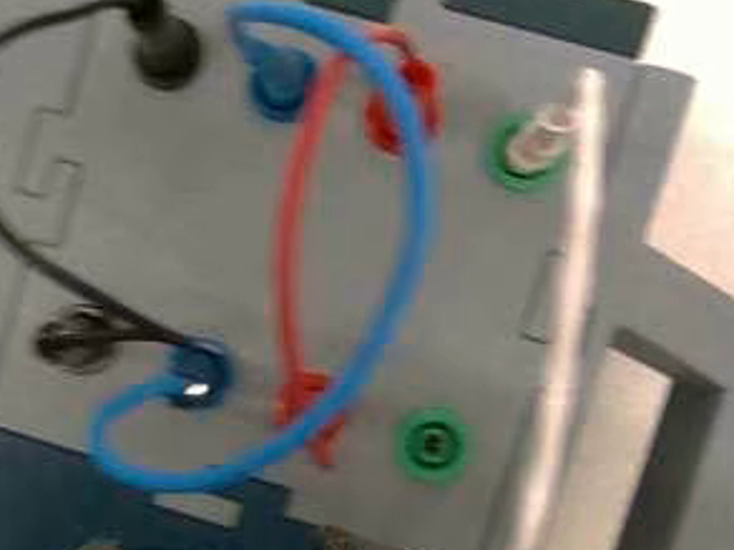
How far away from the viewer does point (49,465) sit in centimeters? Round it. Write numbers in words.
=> twenty centimetres
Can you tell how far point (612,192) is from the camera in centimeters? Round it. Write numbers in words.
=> twenty-one centimetres
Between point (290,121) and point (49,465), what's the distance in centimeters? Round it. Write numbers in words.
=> eight centimetres
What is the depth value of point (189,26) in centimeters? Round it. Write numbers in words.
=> twenty centimetres
